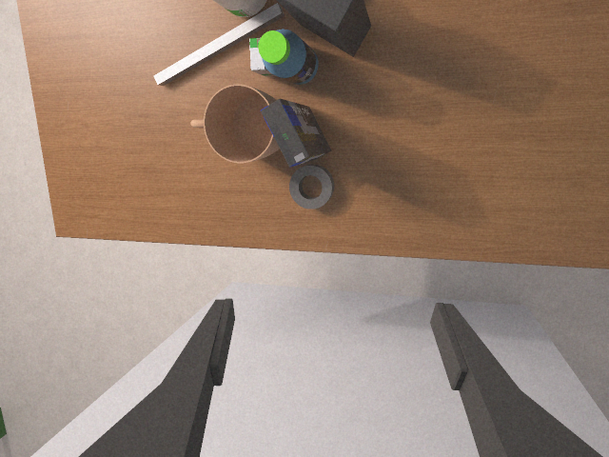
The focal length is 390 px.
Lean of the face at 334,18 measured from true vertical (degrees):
90
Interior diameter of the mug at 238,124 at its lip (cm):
8.6
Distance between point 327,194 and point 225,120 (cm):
16.7
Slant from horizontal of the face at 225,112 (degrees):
85
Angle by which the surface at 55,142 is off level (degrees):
0
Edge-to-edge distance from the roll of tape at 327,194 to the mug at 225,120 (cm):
3.7
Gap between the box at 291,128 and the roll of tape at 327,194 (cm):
0.7
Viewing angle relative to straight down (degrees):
19
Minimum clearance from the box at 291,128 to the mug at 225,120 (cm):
0.4
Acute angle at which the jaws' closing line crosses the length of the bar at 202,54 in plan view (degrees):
25
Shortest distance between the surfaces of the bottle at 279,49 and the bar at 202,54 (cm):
3.6
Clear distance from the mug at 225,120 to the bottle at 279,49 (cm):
2.5
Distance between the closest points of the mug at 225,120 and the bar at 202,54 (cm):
6.5
